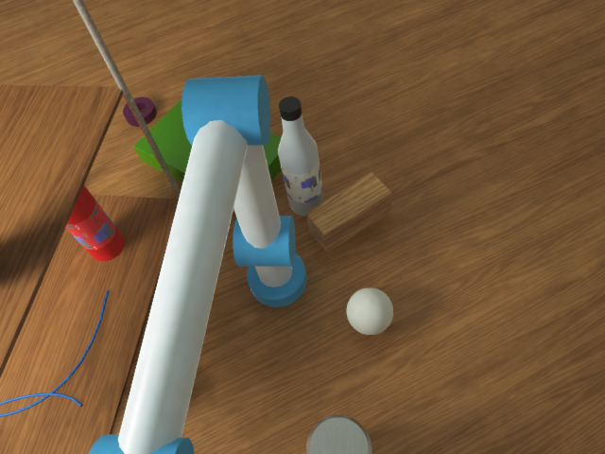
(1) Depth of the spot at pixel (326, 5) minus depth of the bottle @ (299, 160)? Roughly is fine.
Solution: 0.42 m
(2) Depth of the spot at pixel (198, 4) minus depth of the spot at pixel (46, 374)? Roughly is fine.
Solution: 0.46 m
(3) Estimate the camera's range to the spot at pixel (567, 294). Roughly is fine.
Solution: 0.77 m
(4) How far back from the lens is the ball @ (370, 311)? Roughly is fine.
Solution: 0.72 m
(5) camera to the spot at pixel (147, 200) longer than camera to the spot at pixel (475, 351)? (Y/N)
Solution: Y
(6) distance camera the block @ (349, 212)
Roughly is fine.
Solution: 0.82 m
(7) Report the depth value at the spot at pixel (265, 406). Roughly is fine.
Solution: 0.73 m
